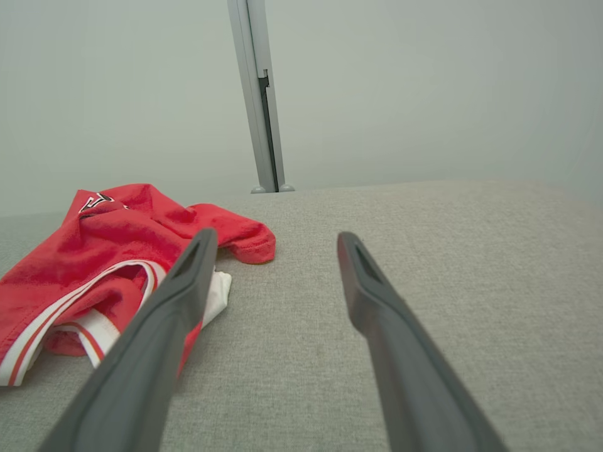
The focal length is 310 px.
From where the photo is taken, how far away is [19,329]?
193 millimetres

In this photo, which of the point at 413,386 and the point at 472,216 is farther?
the point at 472,216

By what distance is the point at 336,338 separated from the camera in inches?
8.63

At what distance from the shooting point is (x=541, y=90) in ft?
1.975

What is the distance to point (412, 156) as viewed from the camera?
2.267 ft

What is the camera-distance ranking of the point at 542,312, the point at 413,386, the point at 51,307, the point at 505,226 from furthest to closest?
the point at 505,226 → the point at 542,312 → the point at 51,307 → the point at 413,386

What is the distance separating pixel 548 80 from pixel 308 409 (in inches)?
28.71

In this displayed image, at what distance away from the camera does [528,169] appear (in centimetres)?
68.6

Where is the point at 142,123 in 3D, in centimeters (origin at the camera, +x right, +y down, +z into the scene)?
(-36.9, -23.7, 68.3)

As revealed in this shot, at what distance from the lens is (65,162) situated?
744 mm

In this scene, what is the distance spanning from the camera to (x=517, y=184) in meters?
0.411

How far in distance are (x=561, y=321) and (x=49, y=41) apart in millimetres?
933

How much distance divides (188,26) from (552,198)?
2.172ft

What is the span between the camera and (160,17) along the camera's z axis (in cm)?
57.1

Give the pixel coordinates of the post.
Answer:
[260, 94]

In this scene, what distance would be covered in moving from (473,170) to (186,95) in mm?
649

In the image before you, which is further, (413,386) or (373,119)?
(373,119)

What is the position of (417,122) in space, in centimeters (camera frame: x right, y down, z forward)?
(24.0, -21.6, 65.3)
